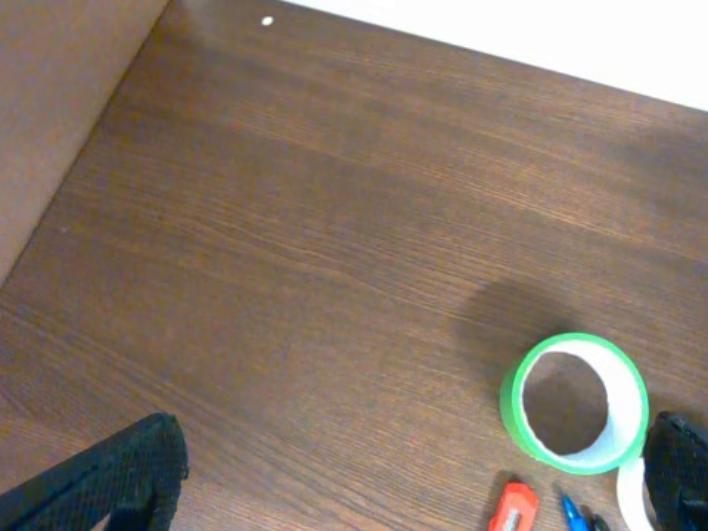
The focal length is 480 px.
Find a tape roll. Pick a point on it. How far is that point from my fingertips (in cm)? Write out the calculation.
Where the fingertips would meet: pixel (413, 435), depth ≈ 9.5 cm
Tape roll: pixel (615, 447), depth ≈ 31.9 cm
Forward = object depth − fingertip depth = 31.9 − 9.5 = 22.4 cm
Right of the fingertips ≈ 13.3 cm
Down from the fingertips ≈ 8.8 cm
Straight-line distance = √(forward² + right² + down²) = √(22.4² + 13.3² + 8.8²) = 27.5 cm
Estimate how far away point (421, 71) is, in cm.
45.4
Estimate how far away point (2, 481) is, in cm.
34.5
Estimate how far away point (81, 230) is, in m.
0.405
